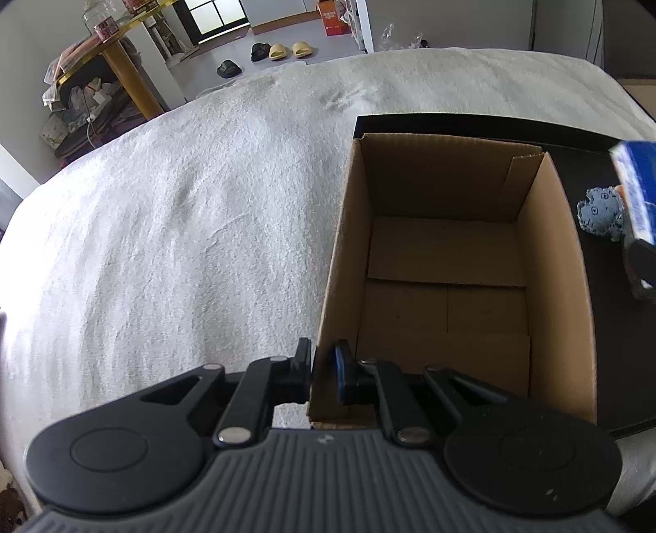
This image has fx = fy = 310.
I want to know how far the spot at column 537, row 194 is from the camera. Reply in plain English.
About 18.5cm from the camera.
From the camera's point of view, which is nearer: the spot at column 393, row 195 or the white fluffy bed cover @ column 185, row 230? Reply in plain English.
The spot at column 393, row 195, I think.
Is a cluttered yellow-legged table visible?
yes
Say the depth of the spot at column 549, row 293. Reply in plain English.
Around 16.8cm.
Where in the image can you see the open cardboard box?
column 545, row 287
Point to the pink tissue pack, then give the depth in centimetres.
I can't see the pink tissue pack here.
